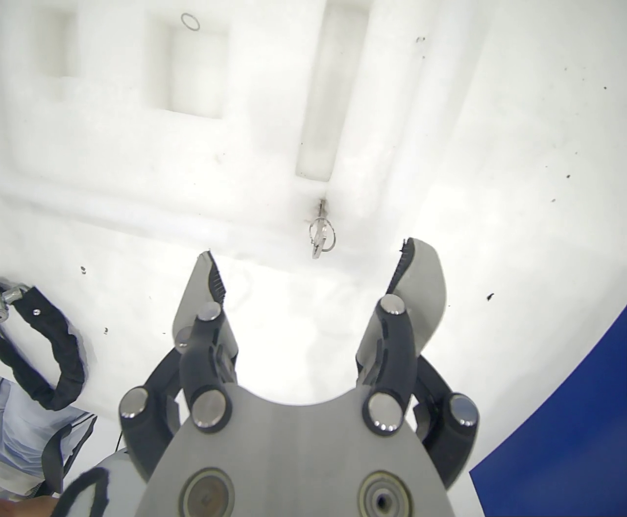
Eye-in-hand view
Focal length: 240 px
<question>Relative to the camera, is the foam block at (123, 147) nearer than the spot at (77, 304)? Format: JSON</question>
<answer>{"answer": true}</answer>
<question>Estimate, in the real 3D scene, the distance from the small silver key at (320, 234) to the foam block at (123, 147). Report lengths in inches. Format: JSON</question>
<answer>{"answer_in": 5.6}</answer>
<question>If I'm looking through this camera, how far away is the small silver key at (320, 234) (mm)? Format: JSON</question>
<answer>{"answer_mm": 155}</answer>
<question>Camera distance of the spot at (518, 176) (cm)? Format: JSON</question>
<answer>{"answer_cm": 16.3}</answer>
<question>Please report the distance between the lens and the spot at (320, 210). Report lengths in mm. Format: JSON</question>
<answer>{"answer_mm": 154}</answer>
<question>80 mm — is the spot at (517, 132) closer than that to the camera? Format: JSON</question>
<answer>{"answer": false}</answer>
